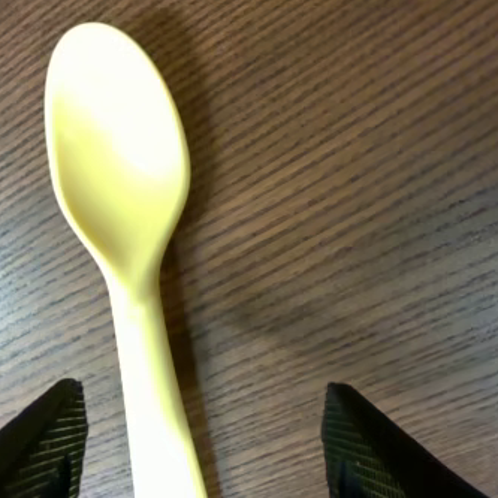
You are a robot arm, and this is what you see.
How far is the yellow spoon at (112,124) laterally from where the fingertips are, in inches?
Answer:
Maybe 0.9 in to the left.
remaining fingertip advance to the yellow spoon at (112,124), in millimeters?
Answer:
Estimated 43 mm.
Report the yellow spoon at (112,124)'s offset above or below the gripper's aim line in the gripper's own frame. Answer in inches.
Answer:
It's 1.8 in up.
